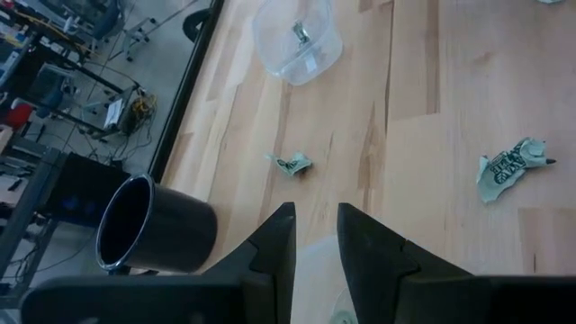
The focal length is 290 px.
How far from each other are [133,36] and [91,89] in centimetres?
85.9

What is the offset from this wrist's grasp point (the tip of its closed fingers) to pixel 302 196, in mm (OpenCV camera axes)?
(2, 12, 175)

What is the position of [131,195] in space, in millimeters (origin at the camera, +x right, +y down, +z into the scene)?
(-180, 35, 328)

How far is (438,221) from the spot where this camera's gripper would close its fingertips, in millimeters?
136

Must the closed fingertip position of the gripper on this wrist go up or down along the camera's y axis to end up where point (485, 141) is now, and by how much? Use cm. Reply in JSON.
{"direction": "up", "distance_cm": 3.6}

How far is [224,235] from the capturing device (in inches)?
12.92

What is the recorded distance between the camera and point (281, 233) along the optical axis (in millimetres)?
79

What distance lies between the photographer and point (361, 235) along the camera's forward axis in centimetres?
8.0

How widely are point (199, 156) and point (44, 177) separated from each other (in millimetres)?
2390

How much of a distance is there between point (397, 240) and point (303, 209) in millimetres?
205

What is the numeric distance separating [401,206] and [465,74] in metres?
0.121

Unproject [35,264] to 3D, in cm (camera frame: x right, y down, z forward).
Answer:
(-205.6, 80.0, 232.4)

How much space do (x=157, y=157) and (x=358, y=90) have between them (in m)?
0.333

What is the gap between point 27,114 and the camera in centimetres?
333.6

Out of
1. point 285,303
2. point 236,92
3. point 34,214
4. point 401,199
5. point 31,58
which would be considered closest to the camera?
point 285,303

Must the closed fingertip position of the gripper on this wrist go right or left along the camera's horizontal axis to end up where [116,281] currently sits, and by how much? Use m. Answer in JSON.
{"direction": "left", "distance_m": 0.031}

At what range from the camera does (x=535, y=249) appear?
6.63 inches

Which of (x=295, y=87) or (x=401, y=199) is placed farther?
(x=295, y=87)

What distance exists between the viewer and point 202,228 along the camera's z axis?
322mm

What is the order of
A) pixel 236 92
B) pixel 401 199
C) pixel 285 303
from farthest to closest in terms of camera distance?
pixel 236 92 → pixel 401 199 → pixel 285 303

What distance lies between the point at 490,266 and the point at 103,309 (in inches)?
8.22

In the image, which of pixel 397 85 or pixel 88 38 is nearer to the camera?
pixel 397 85

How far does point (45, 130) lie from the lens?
343.7 centimetres

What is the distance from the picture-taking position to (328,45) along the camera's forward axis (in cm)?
34.8

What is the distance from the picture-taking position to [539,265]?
0.165m

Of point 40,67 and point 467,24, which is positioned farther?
point 40,67

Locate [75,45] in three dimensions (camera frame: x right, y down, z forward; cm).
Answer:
(-195.0, -108.1, 260.7)
